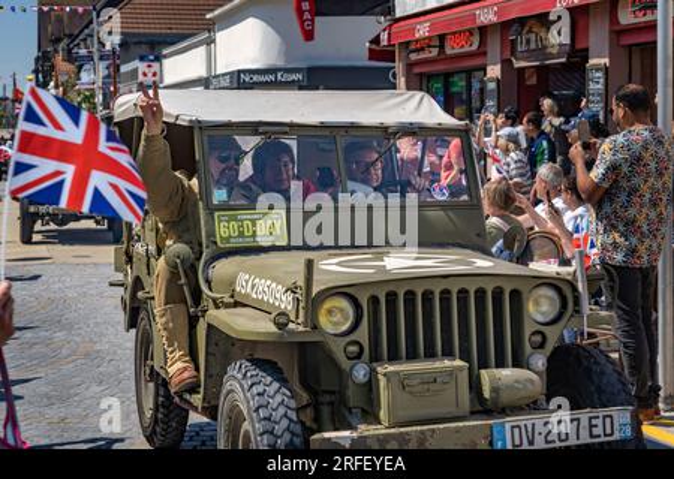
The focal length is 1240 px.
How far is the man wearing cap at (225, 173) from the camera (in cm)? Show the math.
Edge pixels: (224, 135), (226, 202)
Physical size ~ 34.6 cm
Size in pixels = sqrt((226 - 224)**2 + (202 - 135)**2) = 67 px
Distance = focal length * physical size / size in pixels = 1240 * 34.6 / 67 = 640.4 cm
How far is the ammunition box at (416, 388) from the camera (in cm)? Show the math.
Edge pixels: (376, 392), (469, 392)
Physical size ~ 36.2 cm
Size in pixels = 469 - 376 = 93 px
Distance = focal length * physical size / size in pixels = 1240 * 36.2 / 93 = 482.7 cm
